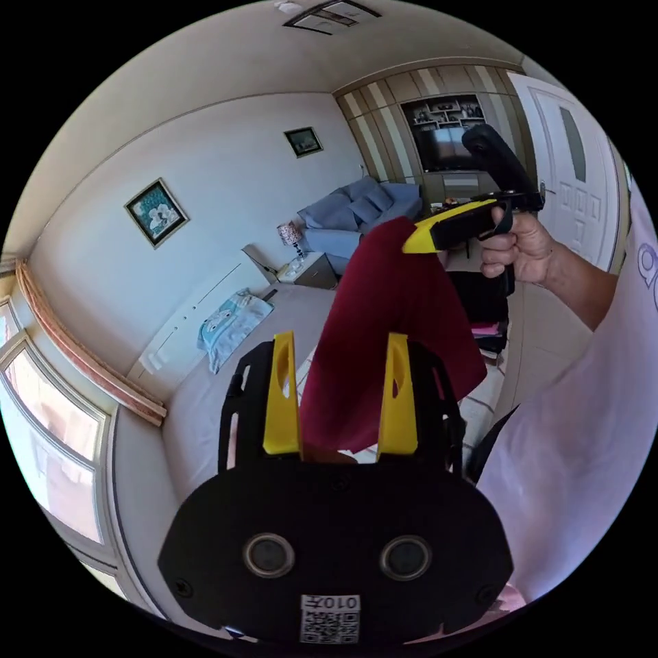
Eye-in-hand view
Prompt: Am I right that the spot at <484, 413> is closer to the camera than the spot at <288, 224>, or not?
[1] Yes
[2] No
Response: 1

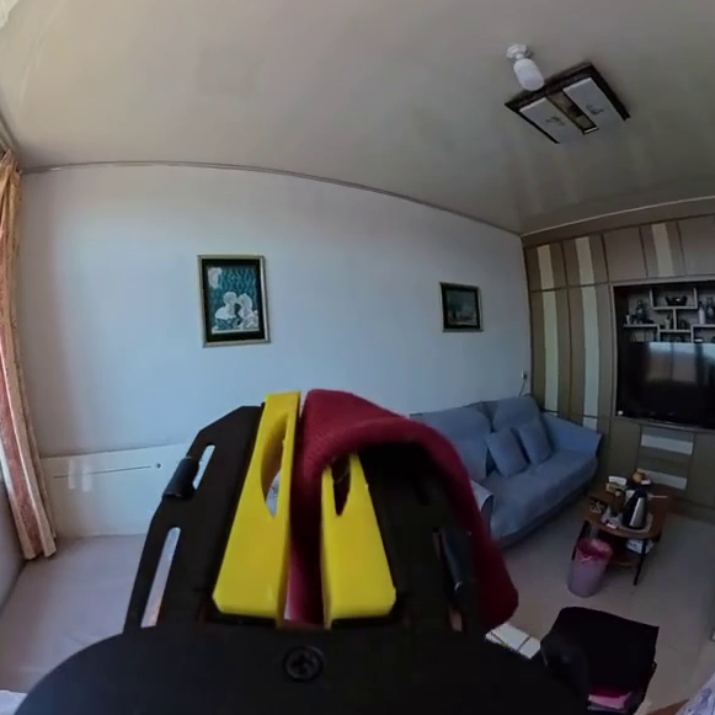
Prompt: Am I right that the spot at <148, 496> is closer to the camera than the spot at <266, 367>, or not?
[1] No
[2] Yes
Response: 2

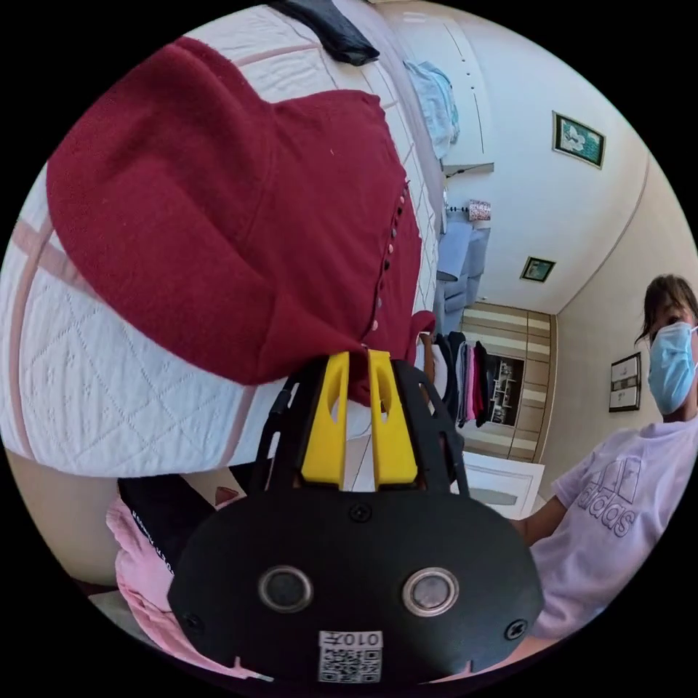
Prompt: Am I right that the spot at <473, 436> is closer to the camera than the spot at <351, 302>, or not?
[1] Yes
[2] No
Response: 2

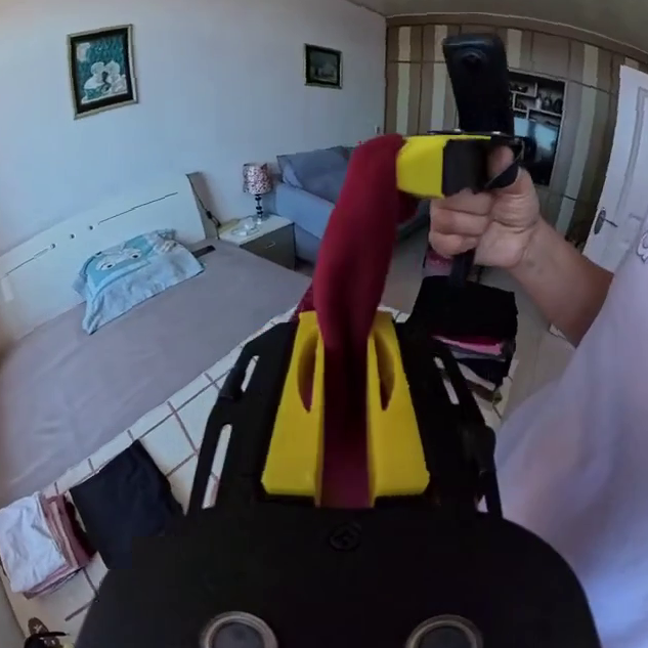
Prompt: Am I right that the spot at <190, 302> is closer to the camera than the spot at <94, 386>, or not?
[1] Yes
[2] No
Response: 2

